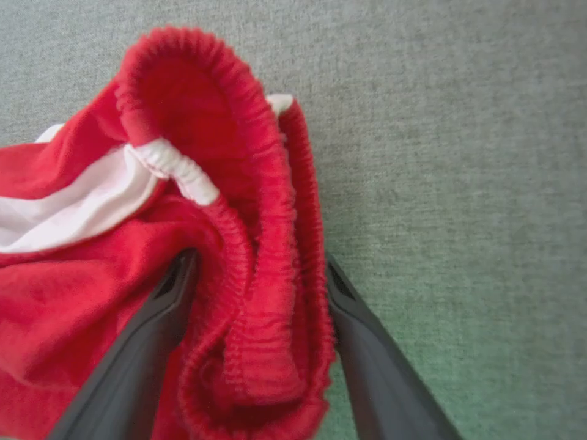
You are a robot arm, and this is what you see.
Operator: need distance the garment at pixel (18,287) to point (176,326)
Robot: 0.053 metres
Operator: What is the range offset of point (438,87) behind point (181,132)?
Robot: 0.025 metres
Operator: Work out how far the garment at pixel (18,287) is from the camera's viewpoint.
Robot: 0.080 metres
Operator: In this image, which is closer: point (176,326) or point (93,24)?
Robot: point (176,326)
